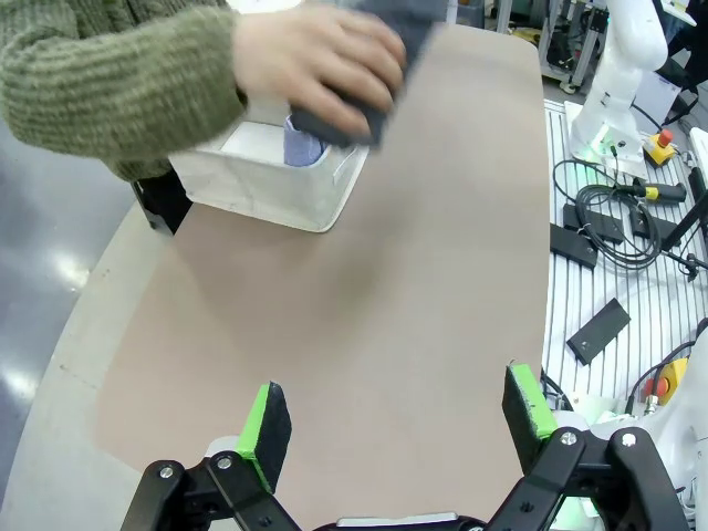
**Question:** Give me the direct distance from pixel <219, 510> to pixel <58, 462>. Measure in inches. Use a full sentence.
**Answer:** The straight-line distance between pixel <219, 510> and pixel <58, 462> is 69.1 inches.

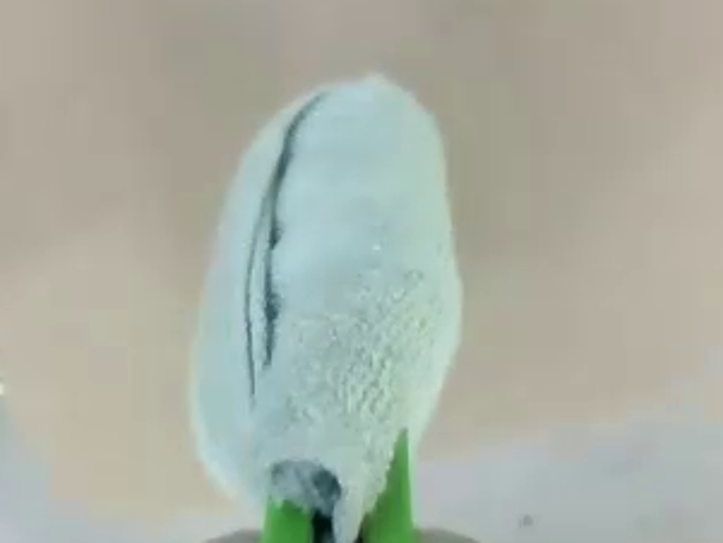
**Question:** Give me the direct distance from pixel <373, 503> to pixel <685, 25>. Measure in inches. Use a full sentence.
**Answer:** The straight-line distance between pixel <373, 503> and pixel <685, 25> is 15.7 inches.

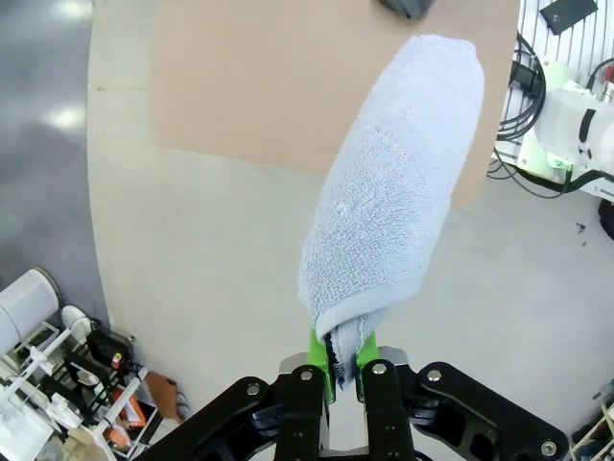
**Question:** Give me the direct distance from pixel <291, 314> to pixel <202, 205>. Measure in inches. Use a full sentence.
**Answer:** The straight-line distance between pixel <291, 314> and pixel <202, 205> is 27.7 inches.

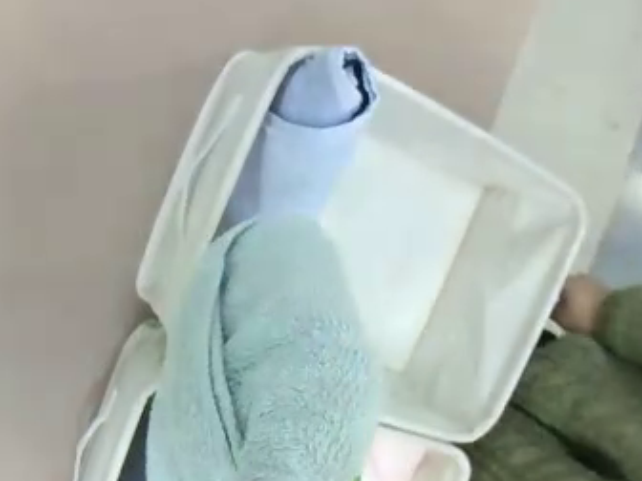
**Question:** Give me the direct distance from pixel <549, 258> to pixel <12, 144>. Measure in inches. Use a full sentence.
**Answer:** The straight-line distance between pixel <549, 258> and pixel <12, 144> is 17.1 inches.

